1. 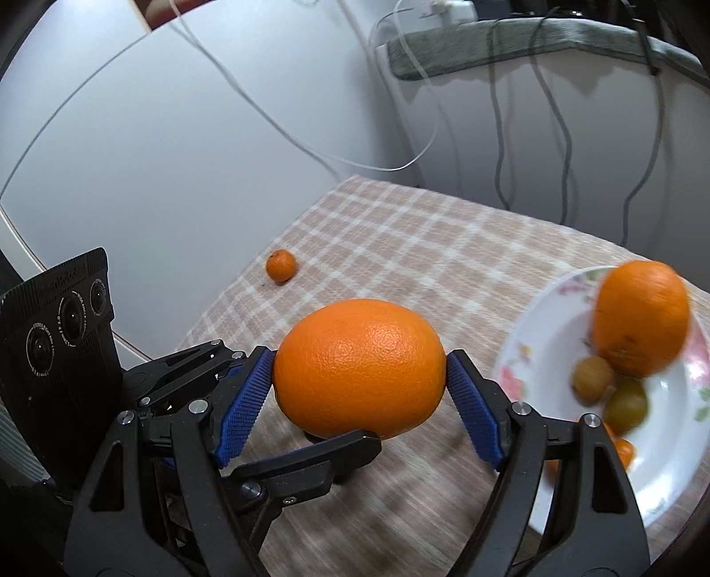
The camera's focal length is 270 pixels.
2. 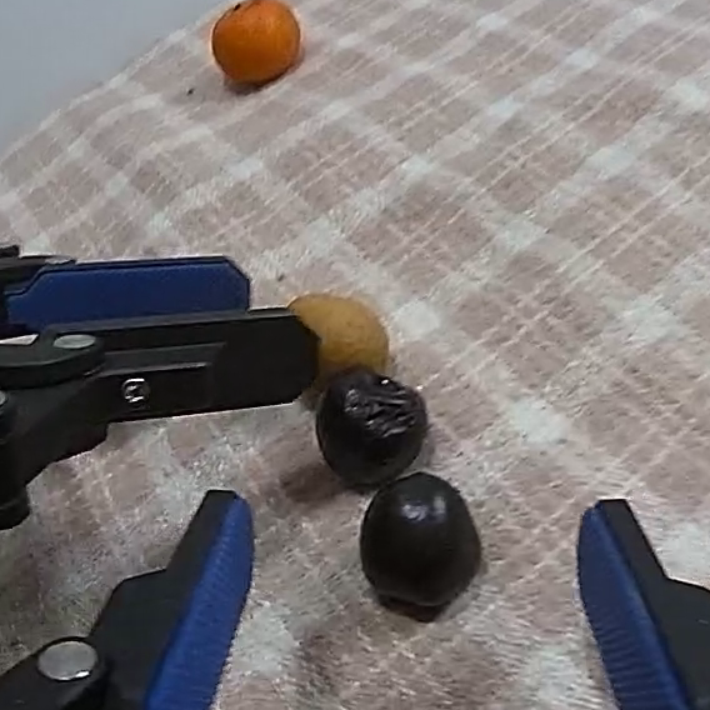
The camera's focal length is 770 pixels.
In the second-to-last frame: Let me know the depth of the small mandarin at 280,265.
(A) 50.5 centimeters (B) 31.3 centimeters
(B) 31.3 centimeters
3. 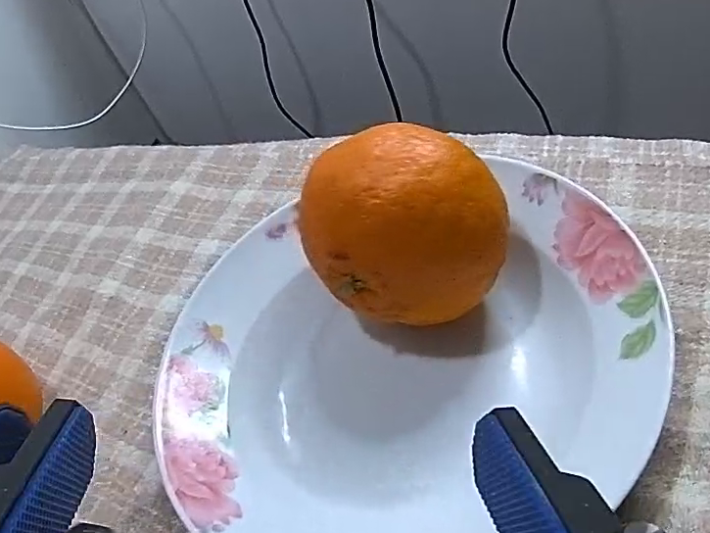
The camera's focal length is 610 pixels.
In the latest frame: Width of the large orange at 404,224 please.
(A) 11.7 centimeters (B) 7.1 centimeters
(B) 7.1 centimeters
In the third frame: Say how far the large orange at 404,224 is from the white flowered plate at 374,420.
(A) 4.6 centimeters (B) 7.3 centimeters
(B) 7.3 centimeters
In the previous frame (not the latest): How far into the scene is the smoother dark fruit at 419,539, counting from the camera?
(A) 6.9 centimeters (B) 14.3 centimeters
(B) 14.3 centimeters
